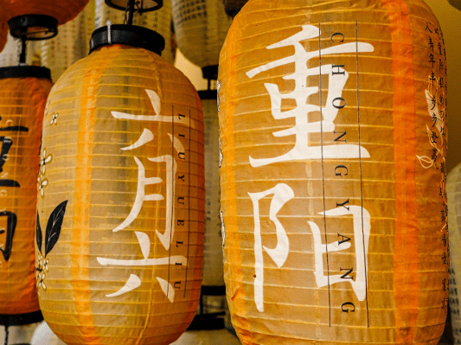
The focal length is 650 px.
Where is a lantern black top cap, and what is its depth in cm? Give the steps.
Position in the image: (127, 37)
Edges: (91, 35), (164, 40)
Apparent size = sqrt((164 - 91)**2 + (40 - 35)**2) = 73 px
True size ~ 12.7 cm
Depth = focal length * true size / apparent size = 650 * 12.7 / 73 = 113.1 cm
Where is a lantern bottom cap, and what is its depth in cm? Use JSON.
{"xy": [18, 318], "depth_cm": 127.9}
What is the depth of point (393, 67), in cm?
82.0
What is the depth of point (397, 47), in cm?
82.3
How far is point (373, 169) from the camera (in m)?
0.799
